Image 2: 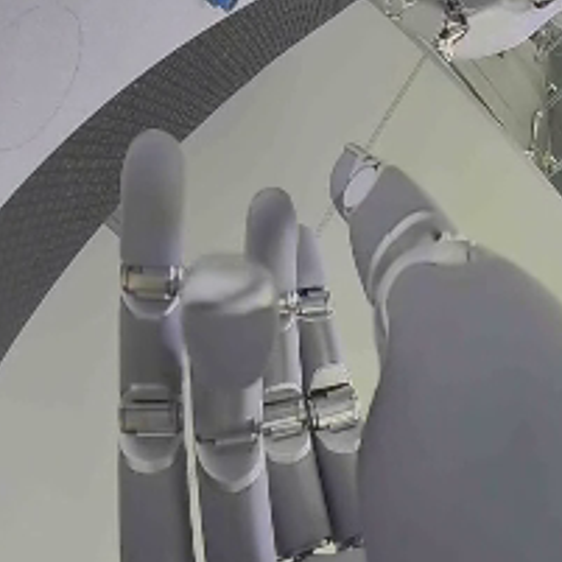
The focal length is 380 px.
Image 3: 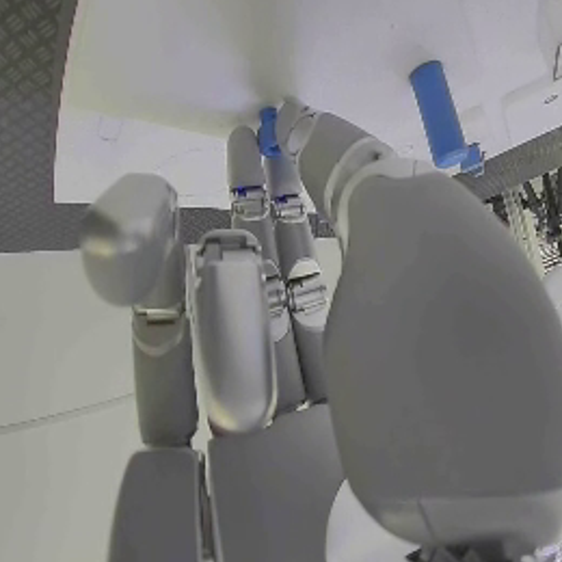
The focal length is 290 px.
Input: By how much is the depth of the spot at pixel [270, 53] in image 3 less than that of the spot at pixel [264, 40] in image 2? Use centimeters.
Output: 32 centimeters
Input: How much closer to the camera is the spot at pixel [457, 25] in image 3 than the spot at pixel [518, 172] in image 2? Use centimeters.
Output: 92 centimeters
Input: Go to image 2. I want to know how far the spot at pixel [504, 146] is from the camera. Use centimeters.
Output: Roughly 101 centimeters
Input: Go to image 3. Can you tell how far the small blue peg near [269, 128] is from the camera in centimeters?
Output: Roughly 12 centimeters
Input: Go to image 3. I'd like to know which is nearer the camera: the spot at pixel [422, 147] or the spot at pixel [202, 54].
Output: The spot at pixel [202, 54]
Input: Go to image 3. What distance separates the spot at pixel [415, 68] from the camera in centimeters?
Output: Roughly 11 centimeters
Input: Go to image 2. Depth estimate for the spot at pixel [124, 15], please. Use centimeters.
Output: Roughly 19 centimeters
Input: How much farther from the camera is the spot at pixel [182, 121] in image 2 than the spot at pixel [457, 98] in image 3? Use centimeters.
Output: 24 centimeters
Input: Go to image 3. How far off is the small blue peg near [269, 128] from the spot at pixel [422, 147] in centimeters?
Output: Roughly 15 centimeters
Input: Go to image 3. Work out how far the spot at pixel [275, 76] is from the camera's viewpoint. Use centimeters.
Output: Roughly 11 centimeters
